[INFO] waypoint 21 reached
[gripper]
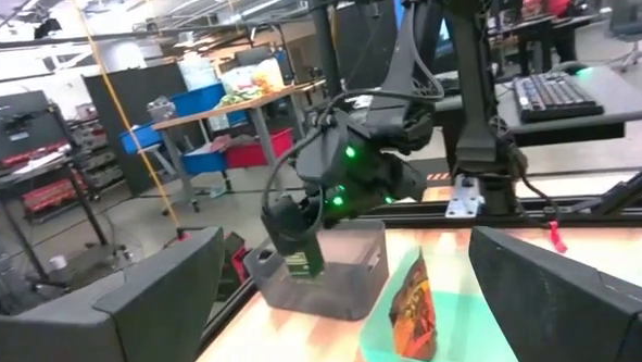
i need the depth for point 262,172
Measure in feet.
14.6 feet
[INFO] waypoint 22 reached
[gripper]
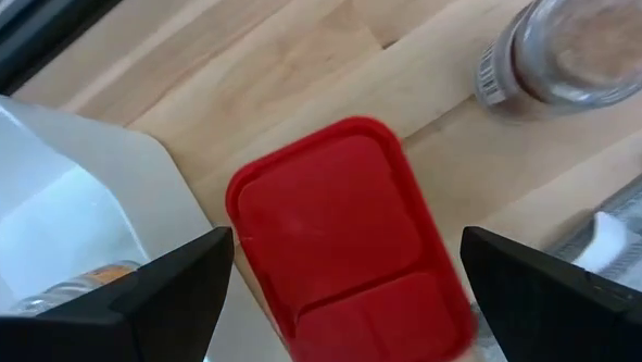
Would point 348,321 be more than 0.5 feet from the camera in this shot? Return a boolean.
false
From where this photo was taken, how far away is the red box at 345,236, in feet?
0.3 feet
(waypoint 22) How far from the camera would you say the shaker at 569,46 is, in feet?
0.3 feet
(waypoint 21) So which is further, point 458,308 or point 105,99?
point 105,99
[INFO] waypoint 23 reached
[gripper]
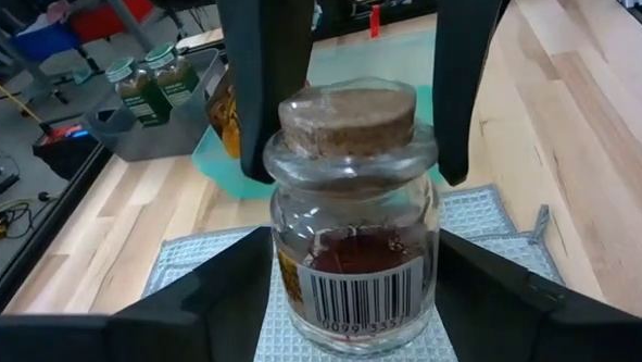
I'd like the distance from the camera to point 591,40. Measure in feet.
1.3 feet
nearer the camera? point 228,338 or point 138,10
point 228,338
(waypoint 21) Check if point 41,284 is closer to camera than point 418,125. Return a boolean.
false
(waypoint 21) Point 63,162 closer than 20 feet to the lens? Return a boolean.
true
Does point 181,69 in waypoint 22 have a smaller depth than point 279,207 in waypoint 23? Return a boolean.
false
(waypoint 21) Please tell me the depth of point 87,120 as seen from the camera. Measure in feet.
16.2 feet
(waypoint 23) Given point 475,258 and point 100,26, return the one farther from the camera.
point 100,26
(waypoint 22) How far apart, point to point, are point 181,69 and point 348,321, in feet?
0.5 feet
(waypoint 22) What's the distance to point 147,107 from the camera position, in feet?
0.6 feet
